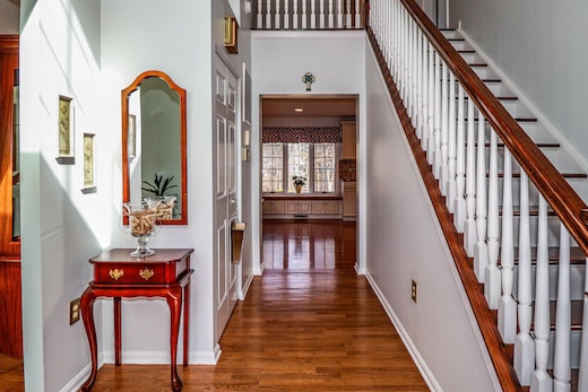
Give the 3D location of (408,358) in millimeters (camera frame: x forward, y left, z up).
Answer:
(2956, -747, -1059)

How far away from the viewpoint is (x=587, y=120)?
9.12 ft

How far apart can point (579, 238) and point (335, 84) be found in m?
4.28

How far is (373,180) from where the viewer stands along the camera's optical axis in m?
4.66

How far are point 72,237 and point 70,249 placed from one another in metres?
0.06

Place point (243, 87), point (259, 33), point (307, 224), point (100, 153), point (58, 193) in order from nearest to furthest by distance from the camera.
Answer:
point (58, 193), point (100, 153), point (243, 87), point (259, 33), point (307, 224)

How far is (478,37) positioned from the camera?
4324mm

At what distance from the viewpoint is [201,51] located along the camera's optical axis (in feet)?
9.40

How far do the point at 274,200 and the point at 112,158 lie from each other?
25.5ft

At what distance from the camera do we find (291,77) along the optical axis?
5301 mm

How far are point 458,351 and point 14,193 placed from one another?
102 inches

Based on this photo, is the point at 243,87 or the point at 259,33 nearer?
the point at 243,87

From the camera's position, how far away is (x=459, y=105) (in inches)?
87.5

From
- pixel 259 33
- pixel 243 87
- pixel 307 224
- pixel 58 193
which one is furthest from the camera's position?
pixel 307 224

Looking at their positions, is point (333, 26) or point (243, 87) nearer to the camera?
point (243, 87)

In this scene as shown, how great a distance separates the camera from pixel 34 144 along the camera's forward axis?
222cm

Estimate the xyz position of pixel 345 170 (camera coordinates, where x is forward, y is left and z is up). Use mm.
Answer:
(10260, -1173, 595)

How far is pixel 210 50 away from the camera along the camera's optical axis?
2883mm

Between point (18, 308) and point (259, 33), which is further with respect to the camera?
point (259, 33)

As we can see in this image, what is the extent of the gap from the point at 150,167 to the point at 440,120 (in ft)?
5.94

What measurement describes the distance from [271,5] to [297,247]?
3.54 metres

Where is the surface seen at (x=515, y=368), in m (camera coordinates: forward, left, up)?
(1.63, -0.79, -0.62)

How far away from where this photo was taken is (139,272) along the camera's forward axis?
2.53 meters
